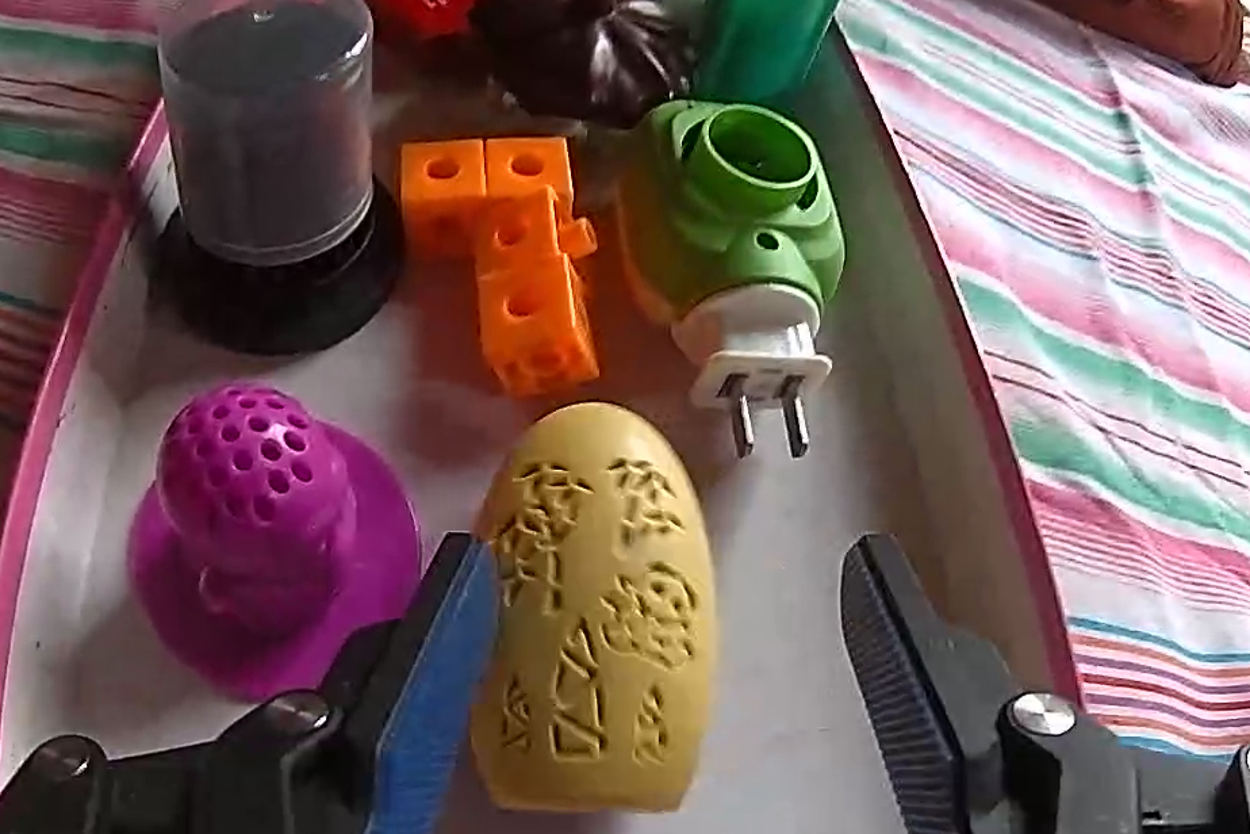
**Question:** From the camera's viewpoint, on which side of the orange cube block seen at (441, 173) is the green fitting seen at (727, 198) located: left or right?
**Answer:** right

**Question:** If a laser pointer's dot moved from the green fitting to the orange cube block seen at (441, 173) on a screen displaying this picture, would it travel left or right?
**Answer:** left

**Question:** Would a negative result for the width of the orange cube block seen at (441, 173) minus the width of the green fitting indicate a calculation mistake?
**Answer:** no

